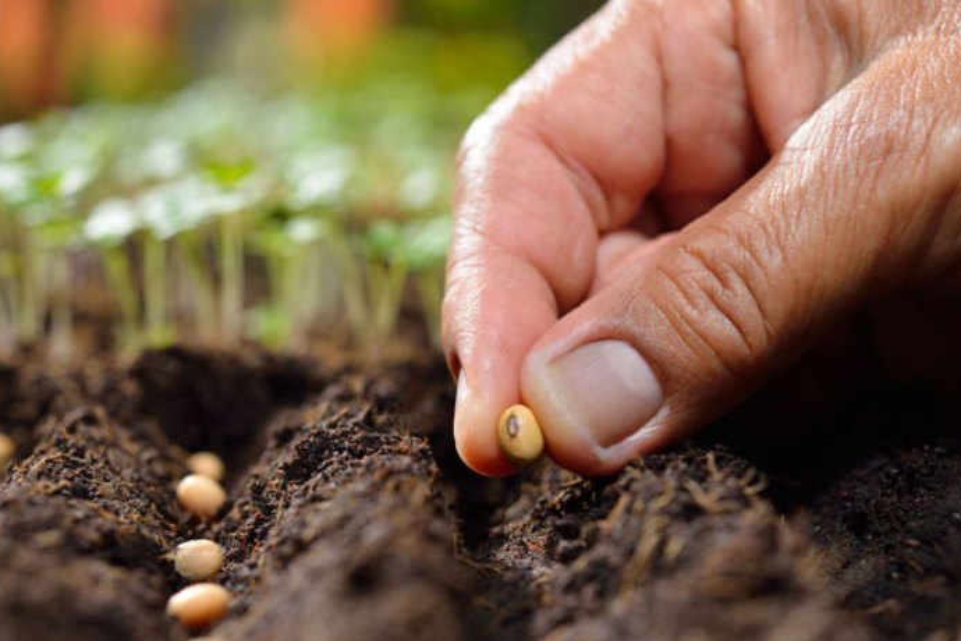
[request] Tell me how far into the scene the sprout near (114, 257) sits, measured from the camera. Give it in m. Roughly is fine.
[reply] 0.31 meters.
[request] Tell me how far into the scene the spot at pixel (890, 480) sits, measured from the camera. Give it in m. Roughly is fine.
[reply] 0.23 meters.
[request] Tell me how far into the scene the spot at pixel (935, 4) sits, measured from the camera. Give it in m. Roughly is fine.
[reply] 0.23 meters.
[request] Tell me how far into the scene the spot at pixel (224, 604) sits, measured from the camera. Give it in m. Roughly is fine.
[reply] 0.20 meters.
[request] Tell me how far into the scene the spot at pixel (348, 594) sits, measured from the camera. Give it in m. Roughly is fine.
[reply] 0.18 meters.
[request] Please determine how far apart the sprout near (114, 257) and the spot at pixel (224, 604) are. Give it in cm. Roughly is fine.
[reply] 12 centimeters.
